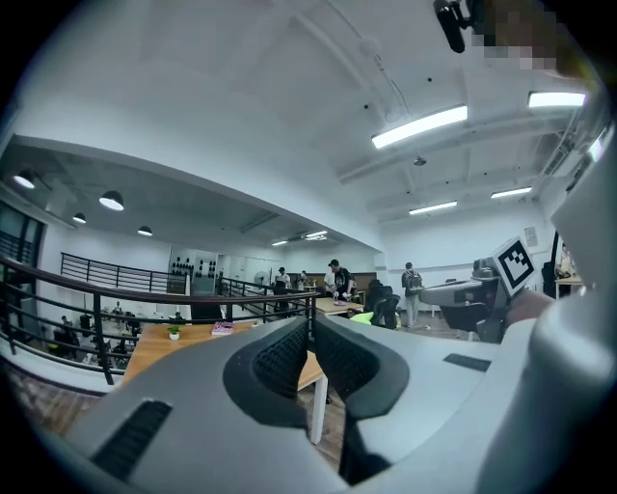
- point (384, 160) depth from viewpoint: 2.48 meters.
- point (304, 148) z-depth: 2.46 meters.
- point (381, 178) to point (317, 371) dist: 3.84 meters.
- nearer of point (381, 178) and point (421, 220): Point (381, 178).
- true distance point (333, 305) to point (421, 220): 4.34 meters.
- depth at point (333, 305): 2.50 meters.
